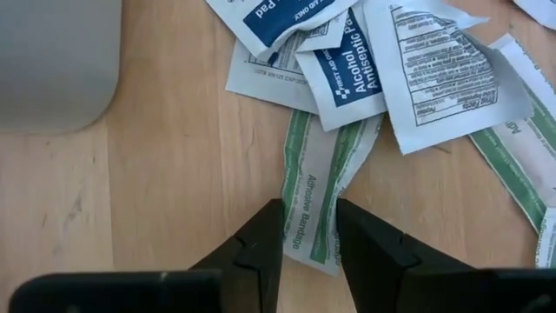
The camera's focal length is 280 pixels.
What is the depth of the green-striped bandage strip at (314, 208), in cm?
9.4
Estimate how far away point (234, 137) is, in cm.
9.5
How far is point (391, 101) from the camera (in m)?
0.084
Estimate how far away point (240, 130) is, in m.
0.095
